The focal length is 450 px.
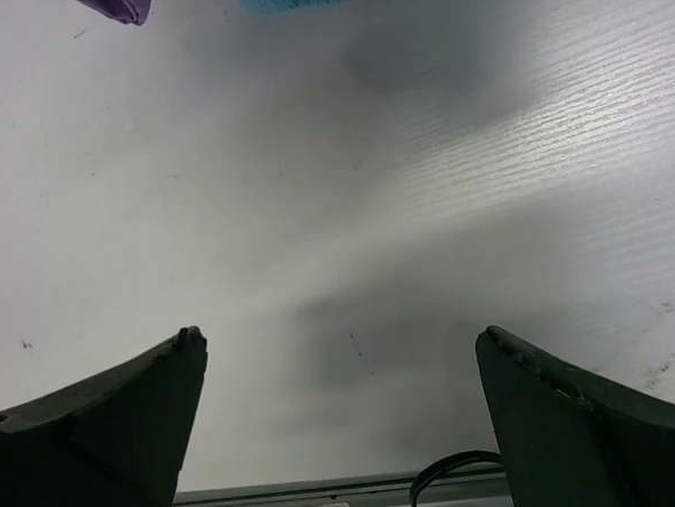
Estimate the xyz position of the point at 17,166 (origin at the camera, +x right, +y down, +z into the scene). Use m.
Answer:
(-0.199, -0.054, 0.281)

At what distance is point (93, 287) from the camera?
27.1 centimetres

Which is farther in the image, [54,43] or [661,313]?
[54,43]

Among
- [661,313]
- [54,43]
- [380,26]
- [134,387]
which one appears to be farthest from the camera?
[54,43]

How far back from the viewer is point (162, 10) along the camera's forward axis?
0.737ft

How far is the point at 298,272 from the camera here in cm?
21.8

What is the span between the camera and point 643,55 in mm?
153

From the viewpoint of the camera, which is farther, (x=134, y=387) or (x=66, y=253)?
(x=66, y=253)

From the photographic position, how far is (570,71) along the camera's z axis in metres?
0.16

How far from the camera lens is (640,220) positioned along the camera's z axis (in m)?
0.16

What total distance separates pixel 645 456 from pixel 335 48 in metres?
0.18

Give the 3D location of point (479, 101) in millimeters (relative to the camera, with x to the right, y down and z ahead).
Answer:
(56, -60, 176)

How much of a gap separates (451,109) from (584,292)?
0.09 metres

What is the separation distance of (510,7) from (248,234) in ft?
0.49

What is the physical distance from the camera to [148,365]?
4.16 inches

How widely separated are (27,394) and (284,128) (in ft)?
0.88

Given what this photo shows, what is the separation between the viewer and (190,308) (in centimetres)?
24.6

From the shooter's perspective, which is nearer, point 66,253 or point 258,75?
point 258,75

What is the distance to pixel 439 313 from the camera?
0.19 m

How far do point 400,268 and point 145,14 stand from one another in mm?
144

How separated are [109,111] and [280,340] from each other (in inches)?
6.13

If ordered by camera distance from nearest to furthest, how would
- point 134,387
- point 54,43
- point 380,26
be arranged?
point 134,387, point 380,26, point 54,43

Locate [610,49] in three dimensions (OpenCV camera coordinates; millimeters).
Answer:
(97, -72, 157)
